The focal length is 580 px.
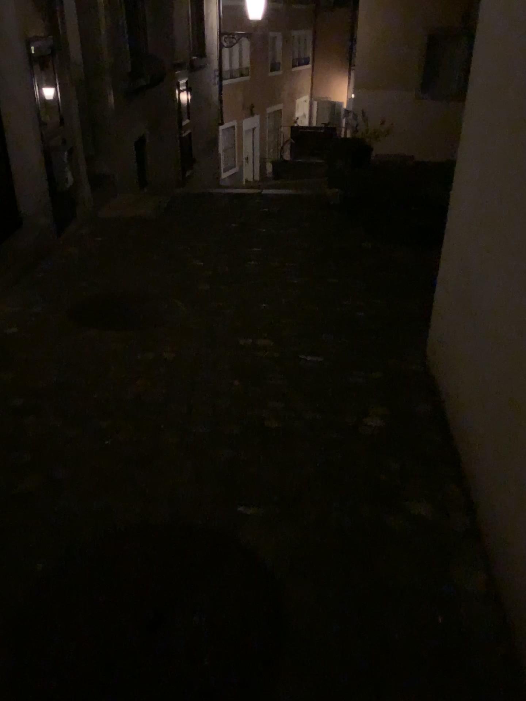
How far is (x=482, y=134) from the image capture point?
2031 mm

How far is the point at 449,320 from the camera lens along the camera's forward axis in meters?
2.41

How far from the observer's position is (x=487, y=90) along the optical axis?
198cm

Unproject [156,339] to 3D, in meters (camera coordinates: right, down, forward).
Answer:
(-0.58, -0.02, 3.17)

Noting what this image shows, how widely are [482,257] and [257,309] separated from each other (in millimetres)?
1868

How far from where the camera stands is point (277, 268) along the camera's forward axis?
14.9 ft

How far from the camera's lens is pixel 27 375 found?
107 inches

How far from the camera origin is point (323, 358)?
302 centimetres

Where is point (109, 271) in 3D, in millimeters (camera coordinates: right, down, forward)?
(-1139, -537, 4328)

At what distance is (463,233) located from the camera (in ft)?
7.36

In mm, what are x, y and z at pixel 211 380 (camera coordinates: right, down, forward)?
(-243, 180, 2756)

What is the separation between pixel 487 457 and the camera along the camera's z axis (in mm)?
1780

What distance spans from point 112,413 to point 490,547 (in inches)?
60.5

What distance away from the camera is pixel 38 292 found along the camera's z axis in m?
3.78
